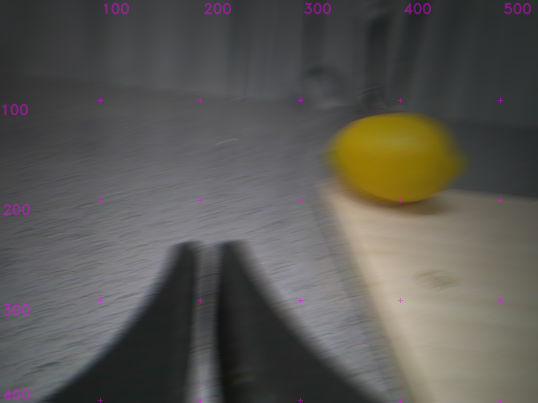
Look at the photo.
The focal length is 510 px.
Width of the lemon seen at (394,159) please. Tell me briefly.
Just about 0.077 m.

